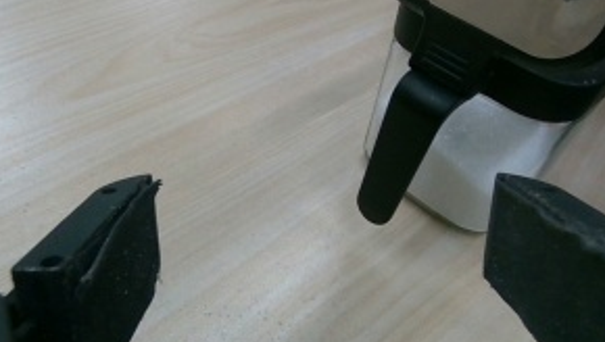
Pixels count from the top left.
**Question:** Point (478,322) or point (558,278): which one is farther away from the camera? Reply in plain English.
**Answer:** Point (478,322).

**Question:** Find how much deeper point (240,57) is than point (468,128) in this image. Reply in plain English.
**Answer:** It's 10.5 centimeters deeper.

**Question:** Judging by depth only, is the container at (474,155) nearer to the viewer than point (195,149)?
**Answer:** Yep

